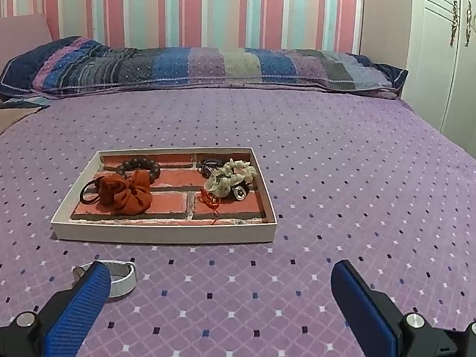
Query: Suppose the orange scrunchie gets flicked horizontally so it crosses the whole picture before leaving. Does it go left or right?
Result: right
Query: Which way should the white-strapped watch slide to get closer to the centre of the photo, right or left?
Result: right
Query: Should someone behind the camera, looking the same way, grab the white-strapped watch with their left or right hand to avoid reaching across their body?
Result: left
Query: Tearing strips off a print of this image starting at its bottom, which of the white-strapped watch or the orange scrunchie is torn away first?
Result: the white-strapped watch
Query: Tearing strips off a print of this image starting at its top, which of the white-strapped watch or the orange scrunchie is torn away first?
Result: the orange scrunchie
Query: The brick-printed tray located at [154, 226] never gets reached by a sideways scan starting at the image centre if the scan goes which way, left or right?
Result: right
